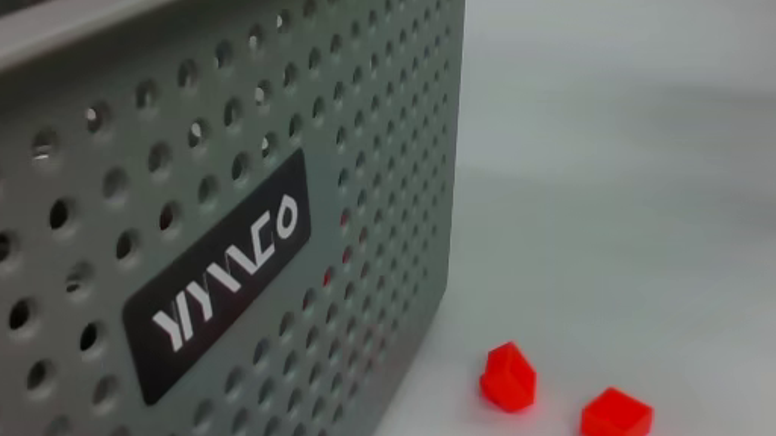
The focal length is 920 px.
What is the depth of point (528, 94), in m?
0.53
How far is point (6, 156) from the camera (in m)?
0.11
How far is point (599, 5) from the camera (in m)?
0.69
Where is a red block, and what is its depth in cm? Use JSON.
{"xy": [508, 380], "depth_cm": 28.7}
